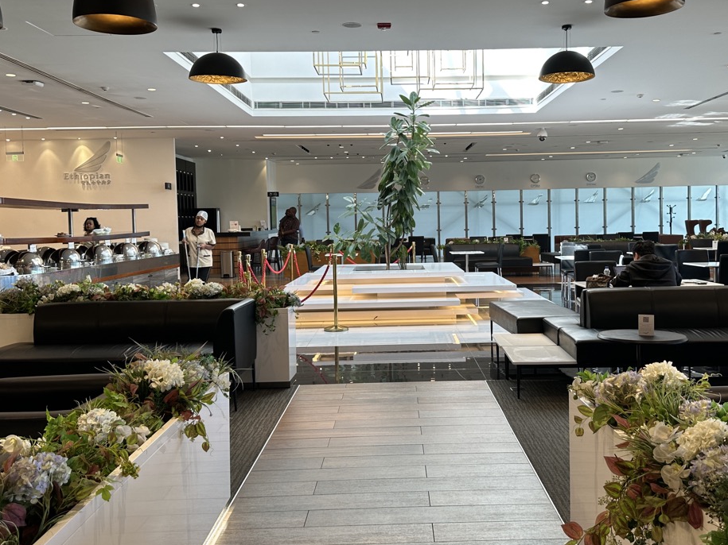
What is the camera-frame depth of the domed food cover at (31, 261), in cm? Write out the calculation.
Edges: (15, 264), (44, 264)
Physical size parallel to the image plane ~ 32.0 cm
Size in the image = 44 - 15 = 29 px
Focal length ~ 710 px
Distance = focal length * physical size / size in the image = 710 * 32.0 / 29 = 783.4 cm
